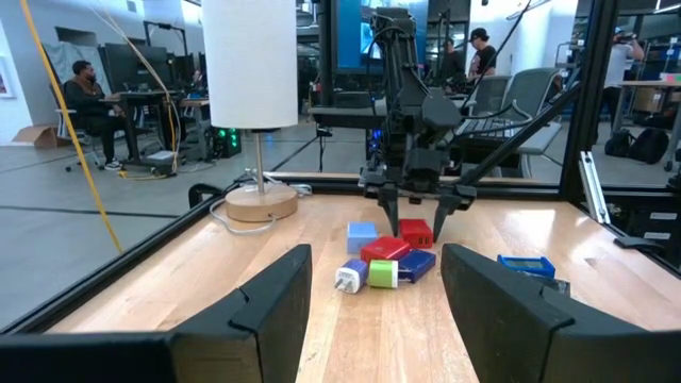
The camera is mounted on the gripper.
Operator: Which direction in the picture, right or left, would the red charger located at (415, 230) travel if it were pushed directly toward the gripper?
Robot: Left
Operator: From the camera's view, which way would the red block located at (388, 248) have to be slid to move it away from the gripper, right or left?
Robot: Right
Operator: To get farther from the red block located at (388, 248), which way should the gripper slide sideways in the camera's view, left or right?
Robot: Left
